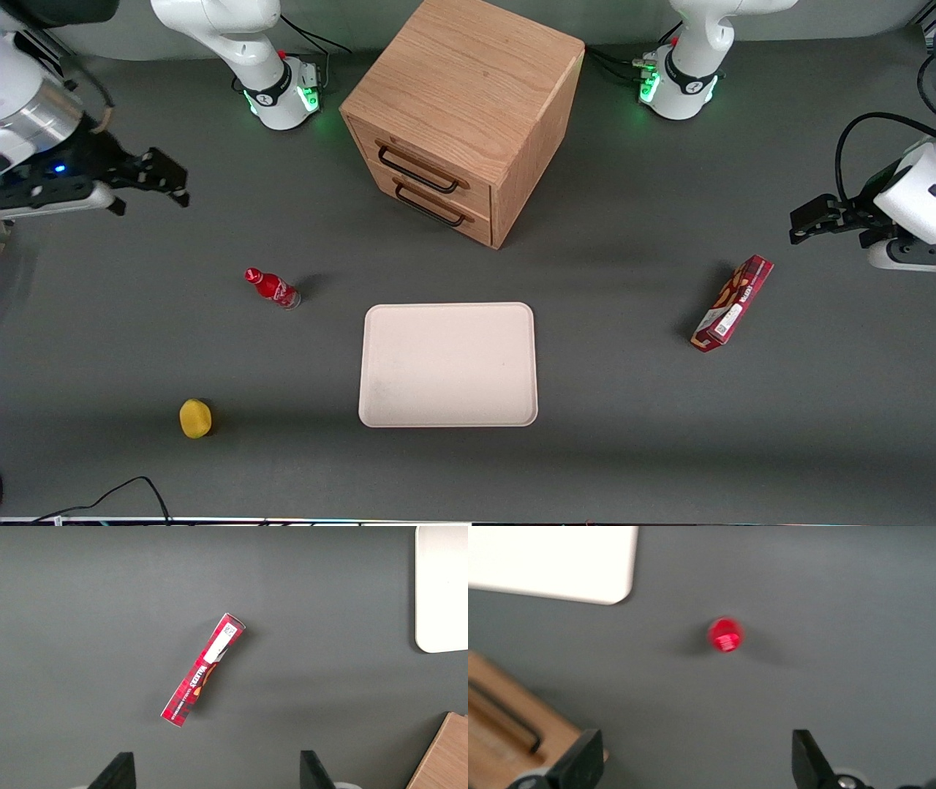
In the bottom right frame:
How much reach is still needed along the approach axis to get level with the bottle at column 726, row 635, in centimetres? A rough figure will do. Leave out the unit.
38
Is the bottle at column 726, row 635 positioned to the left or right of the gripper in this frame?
right
